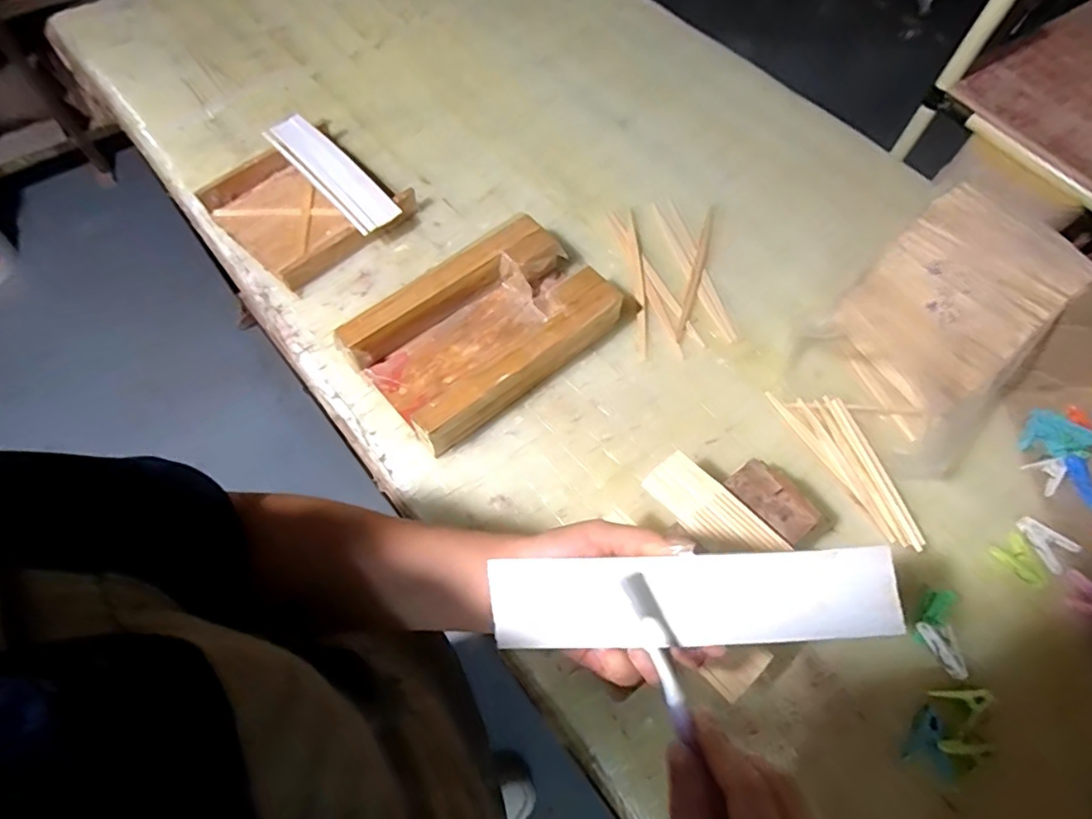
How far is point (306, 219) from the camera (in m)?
0.736
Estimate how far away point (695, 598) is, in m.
0.340
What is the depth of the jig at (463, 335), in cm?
65.6
